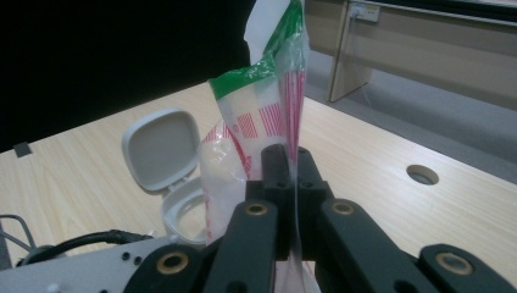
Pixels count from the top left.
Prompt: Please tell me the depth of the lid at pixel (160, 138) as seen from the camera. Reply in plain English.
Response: The distance from the camera to the lid at pixel (160, 138) is 24.4 cm.

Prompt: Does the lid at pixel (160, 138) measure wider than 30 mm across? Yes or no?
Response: Yes

